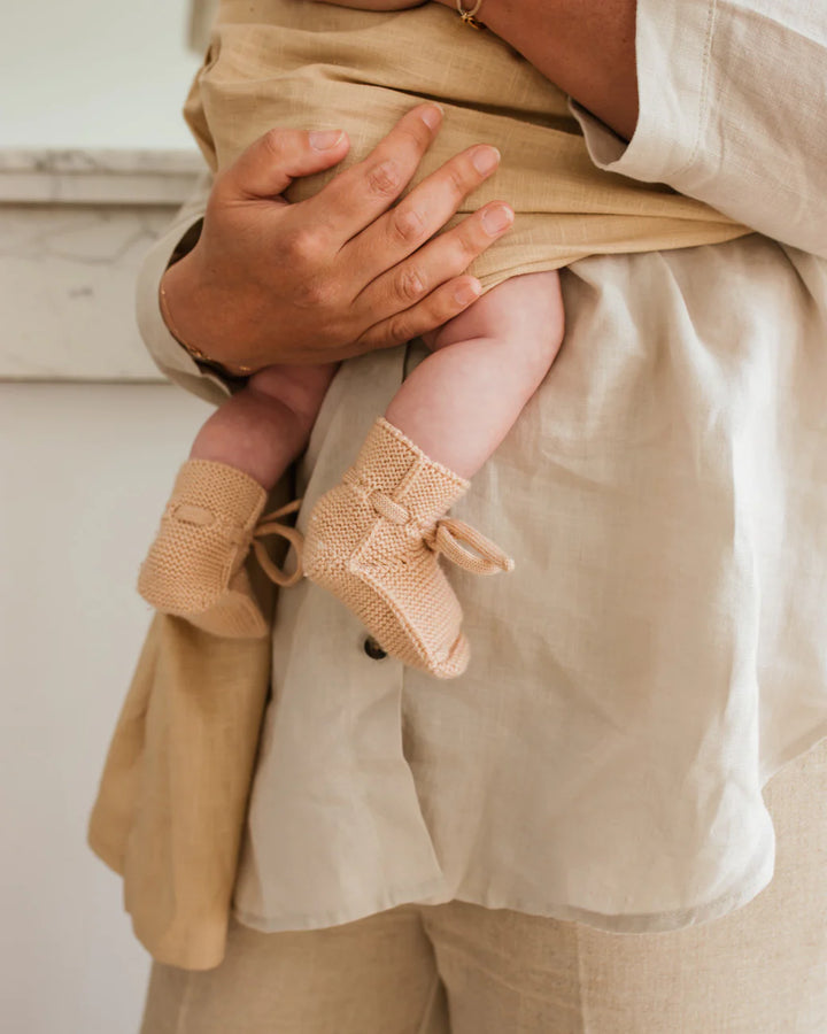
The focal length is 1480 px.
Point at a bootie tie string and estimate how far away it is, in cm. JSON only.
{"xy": [463, 556], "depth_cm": 63.1}
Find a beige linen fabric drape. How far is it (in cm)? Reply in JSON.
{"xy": [184, 784], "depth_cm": 74.2}
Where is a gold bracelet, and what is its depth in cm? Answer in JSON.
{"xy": [192, 347], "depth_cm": 76.3}
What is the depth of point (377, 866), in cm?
68.6
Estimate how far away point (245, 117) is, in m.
0.701
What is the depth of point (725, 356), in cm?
63.4
